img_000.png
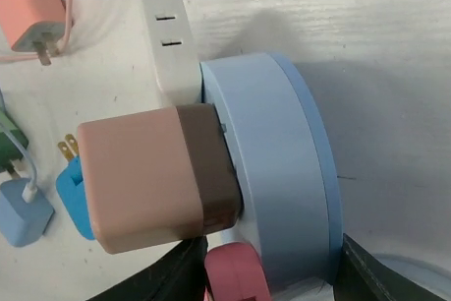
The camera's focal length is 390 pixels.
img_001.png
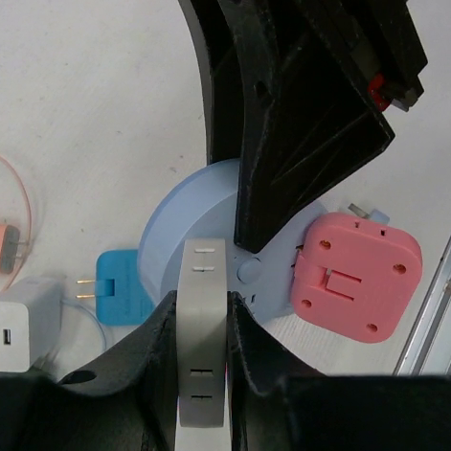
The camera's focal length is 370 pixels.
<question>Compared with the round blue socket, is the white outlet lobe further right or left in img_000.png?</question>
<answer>left</answer>
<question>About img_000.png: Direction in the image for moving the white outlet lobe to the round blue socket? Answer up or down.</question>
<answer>down</answer>
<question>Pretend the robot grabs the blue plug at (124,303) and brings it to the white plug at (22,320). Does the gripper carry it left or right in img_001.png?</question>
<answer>left</answer>
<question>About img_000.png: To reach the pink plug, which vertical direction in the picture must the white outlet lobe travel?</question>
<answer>down</answer>
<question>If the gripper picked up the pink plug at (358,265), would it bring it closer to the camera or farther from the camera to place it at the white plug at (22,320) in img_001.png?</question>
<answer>farther</answer>
